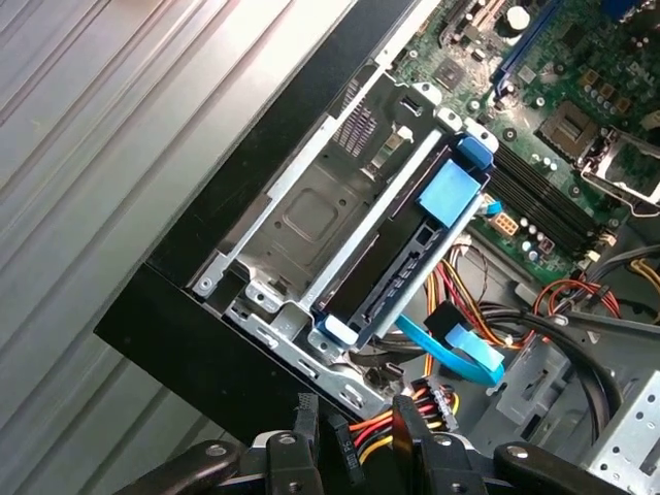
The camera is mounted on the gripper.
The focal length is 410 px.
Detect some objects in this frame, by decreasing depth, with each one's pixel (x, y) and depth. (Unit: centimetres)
1. green motherboard: [588, 65]; 34.8 cm
2. black cable bundle: [628, 257]; 33.6 cm
3. black cable connector: [596, 298]; 30.4 cm
4. black cable bundle: [603, 394]; 24.1 cm
5. black cable connector: [437, 392]; 17.7 cm
6. black cable connector: [446, 317]; 15.6 cm

